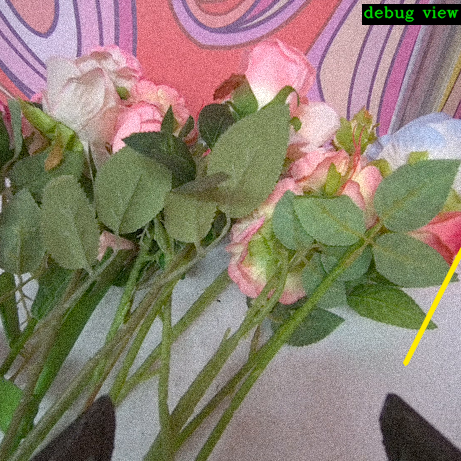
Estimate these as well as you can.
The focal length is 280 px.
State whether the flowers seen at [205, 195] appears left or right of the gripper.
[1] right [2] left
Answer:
2
